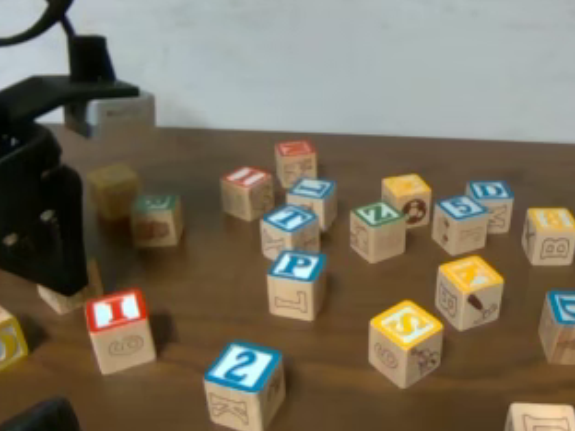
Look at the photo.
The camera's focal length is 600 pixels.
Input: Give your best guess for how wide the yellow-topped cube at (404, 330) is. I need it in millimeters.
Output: 41mm.
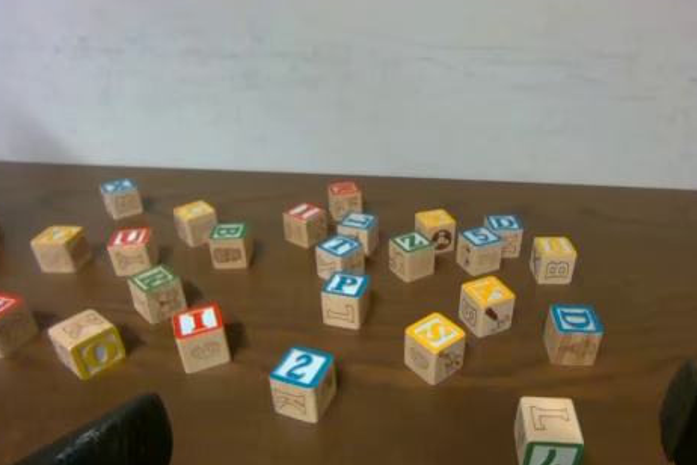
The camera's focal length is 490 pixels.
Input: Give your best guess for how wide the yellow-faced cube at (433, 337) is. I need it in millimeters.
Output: 42mm.
